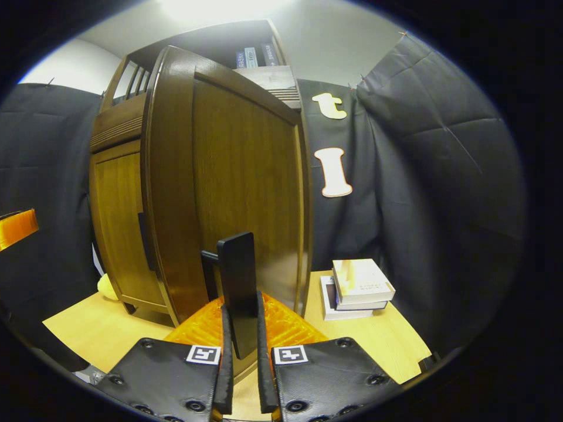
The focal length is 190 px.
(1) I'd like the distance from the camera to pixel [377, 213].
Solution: 101.8 cm
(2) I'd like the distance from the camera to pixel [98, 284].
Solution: 40.5 cm
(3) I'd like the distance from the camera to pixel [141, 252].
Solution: 35.1 cm
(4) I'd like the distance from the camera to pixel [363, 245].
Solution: 106.2 cm
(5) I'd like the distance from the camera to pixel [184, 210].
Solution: 12.4 cm
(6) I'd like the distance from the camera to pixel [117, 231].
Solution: 33.8 cm
